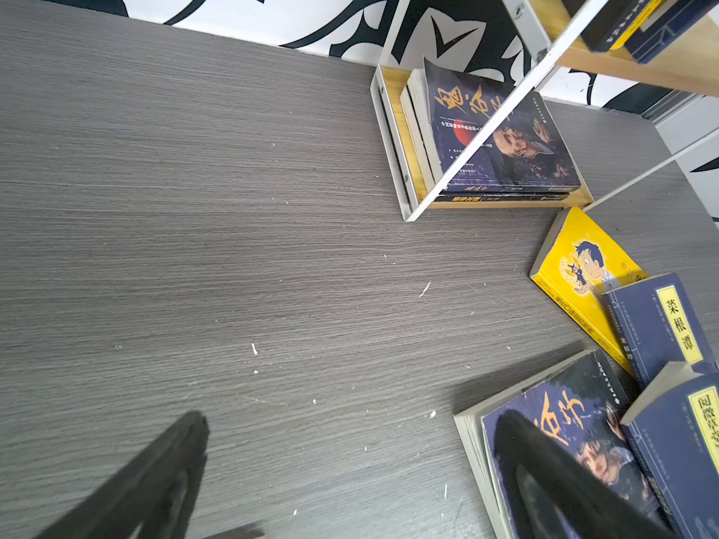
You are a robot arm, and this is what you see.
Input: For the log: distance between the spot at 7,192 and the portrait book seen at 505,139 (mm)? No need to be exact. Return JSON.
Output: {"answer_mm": 500}
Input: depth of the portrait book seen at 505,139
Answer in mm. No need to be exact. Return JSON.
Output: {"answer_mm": 372}
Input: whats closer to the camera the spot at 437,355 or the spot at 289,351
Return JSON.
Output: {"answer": "spot at 289,351"}
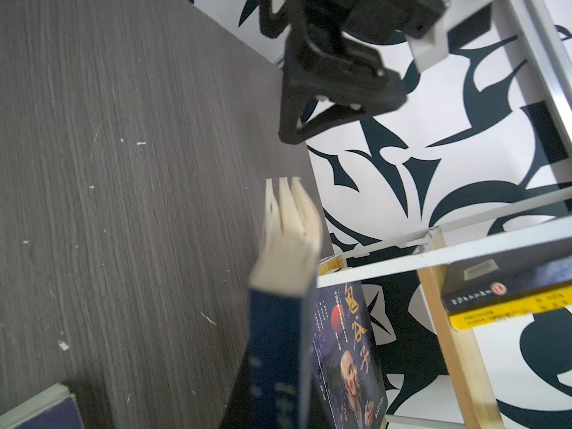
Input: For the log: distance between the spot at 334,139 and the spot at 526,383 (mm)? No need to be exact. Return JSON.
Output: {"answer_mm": 536}
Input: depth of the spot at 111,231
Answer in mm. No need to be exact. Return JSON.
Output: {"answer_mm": 209}
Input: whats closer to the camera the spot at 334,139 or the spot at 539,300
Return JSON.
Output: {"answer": "spot at 539,300"}
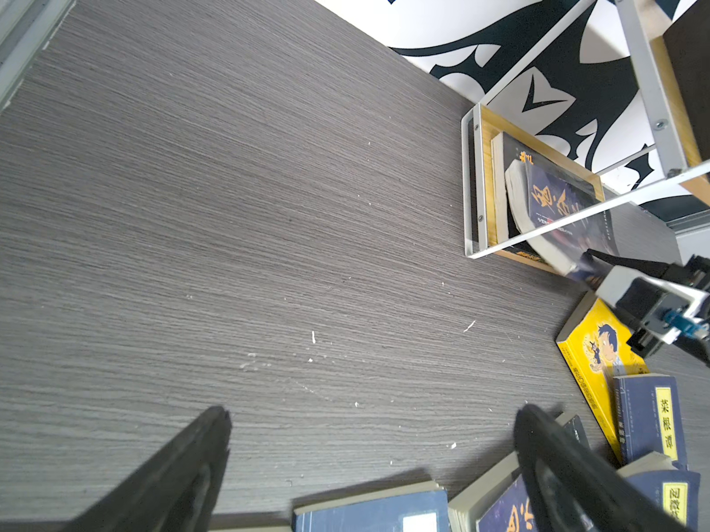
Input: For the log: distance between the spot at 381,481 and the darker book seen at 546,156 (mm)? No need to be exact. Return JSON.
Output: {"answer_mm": 426}
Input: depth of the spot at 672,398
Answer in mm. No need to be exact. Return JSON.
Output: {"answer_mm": 419}
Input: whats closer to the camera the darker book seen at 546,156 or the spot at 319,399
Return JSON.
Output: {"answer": "spot at 319,399"}
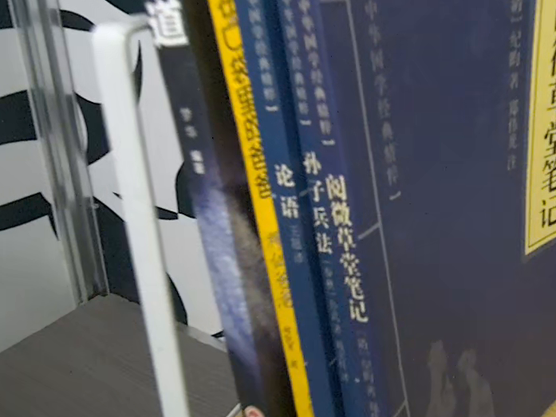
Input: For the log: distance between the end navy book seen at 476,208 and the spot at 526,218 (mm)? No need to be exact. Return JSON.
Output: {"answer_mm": 34}
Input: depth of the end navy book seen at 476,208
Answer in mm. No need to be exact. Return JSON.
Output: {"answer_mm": 160}
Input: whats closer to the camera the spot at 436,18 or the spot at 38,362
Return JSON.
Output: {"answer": "spot at 436,18"}
